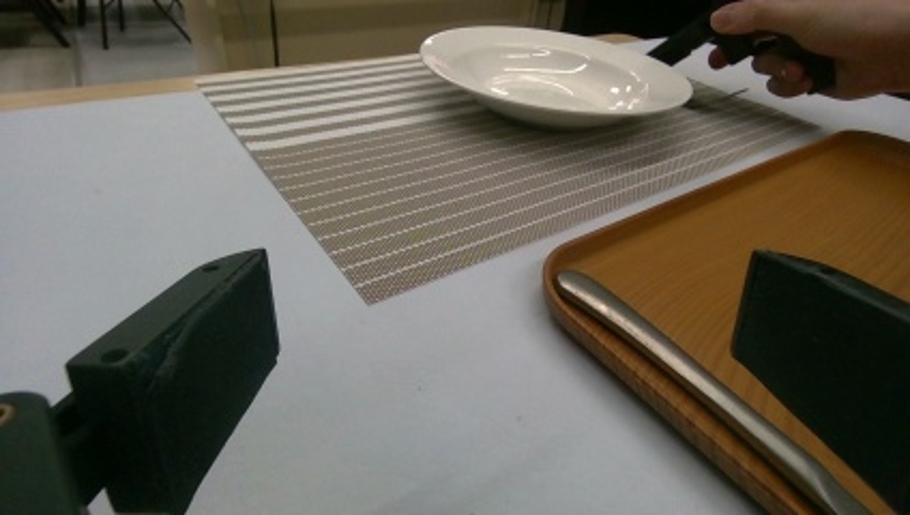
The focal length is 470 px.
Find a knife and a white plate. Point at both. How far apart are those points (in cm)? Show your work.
Knife: pixel (580, 288), depth ~ 19.6 cm
White plate: pixel (563, 80), depth ~ 42.6 cm
Offset in the image plane ~ 18.2 cm
Depth offset = 42.6 - 19.6 = 23.0 cm
Total distance = sqrt(offset in the image plane**2 + depth offset**2) = sqrt(18.2**2 + 23.0**2) = 29.3 cm
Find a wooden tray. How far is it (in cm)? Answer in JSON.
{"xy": [816, 207], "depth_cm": 28.7}
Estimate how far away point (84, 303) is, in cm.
18.1
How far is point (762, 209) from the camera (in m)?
0.279
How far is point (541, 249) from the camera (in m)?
0.233
